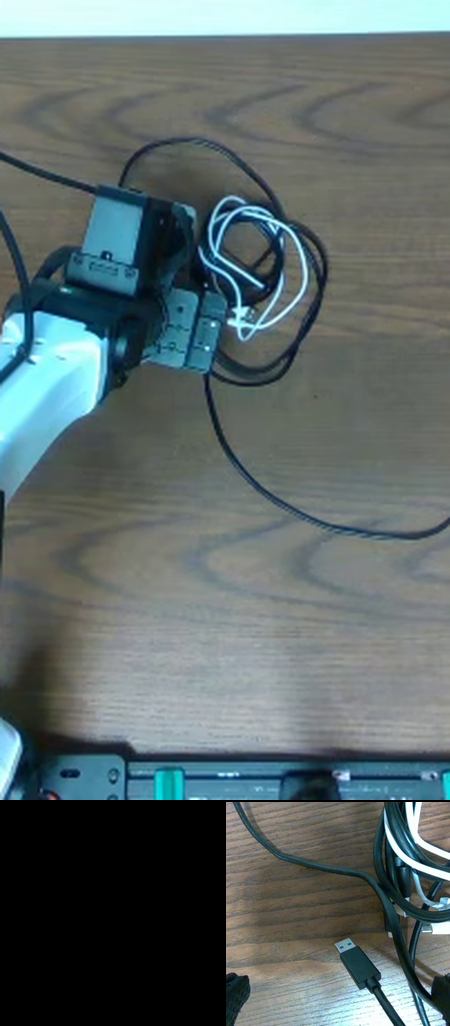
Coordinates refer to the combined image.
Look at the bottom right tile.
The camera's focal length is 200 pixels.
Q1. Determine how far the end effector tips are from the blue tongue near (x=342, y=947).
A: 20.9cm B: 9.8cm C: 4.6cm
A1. C

